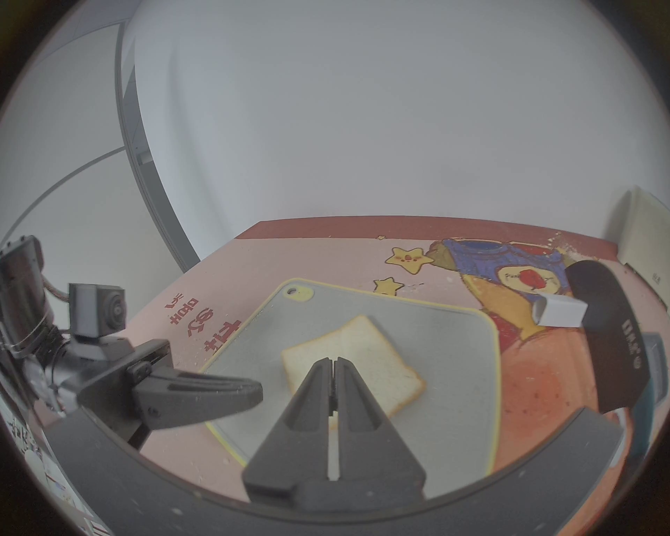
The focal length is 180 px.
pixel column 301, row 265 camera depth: 28.0 cm.
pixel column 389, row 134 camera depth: 27.9 cm.
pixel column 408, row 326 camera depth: 15.4 cm.
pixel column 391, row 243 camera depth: 27.6 cm.
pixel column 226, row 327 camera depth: 20.4 cm.
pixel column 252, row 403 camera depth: 9.2 cm.
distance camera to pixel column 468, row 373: 10.6 cm.
